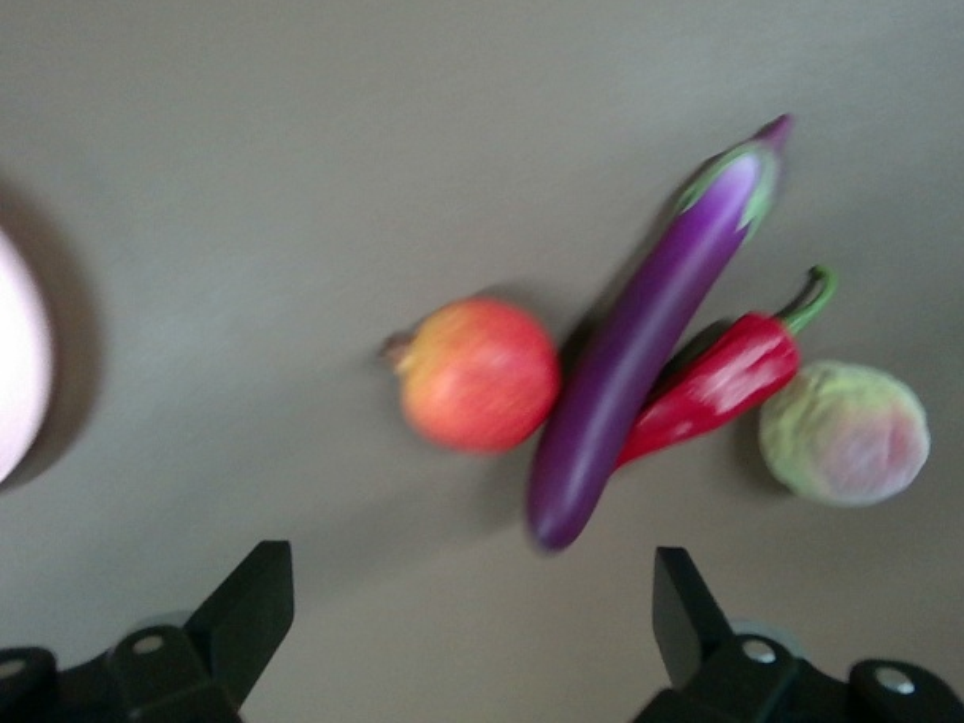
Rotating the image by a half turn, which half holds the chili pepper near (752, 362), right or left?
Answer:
Left
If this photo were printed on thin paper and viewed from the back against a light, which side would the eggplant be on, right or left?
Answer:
Left
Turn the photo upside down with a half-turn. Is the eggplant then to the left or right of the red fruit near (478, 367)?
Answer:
Left
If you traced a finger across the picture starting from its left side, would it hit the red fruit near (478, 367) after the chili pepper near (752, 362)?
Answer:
No
